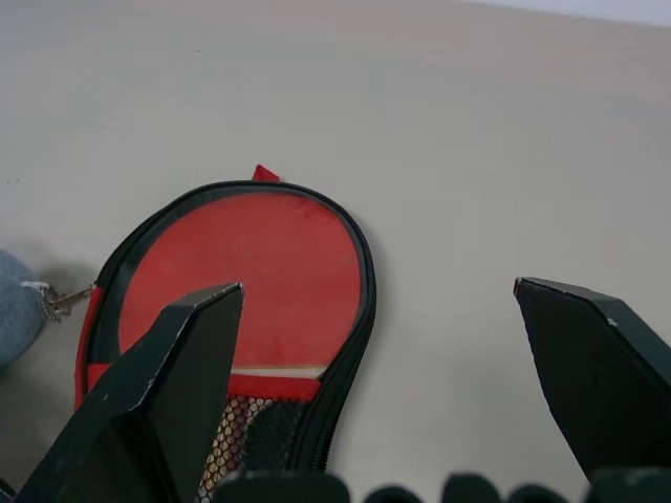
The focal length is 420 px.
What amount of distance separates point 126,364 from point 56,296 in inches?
9.34

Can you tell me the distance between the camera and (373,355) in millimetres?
222

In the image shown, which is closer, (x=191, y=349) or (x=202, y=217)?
(x=191, y=349)

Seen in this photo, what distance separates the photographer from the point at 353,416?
0.206 metres

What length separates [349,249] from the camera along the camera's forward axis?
0.258 meters

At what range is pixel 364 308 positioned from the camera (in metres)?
0.231

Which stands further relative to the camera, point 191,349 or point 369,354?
point 369,354

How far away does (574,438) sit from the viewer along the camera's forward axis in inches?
3.05

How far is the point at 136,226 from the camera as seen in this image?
29.1 centimetres

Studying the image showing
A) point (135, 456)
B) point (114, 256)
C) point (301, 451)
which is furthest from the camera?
point (114, 256)

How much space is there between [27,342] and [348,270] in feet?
0.624

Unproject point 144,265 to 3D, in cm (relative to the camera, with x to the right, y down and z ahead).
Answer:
(-11.7, 0.9, 25.9)

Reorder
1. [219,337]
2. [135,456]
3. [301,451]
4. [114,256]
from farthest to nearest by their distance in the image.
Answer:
1. [114,256]
2. [301,451]
3. [219,337]
4. [135,456]

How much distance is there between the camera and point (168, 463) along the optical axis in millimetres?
61

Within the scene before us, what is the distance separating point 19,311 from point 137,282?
0.203 ft

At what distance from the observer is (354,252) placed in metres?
0.256

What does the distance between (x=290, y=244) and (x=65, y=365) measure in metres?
0.147

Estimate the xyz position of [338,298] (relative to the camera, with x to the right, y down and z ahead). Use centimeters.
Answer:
(0.4, 2.7, 23.8)

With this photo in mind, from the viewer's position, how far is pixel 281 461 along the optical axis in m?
0.186

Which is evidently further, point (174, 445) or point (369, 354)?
point (369, 354)

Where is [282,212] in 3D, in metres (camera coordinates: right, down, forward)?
(-0.032, -0.027, 0.280)

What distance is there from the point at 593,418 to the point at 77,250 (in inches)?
11.98

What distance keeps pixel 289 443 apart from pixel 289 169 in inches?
7.89
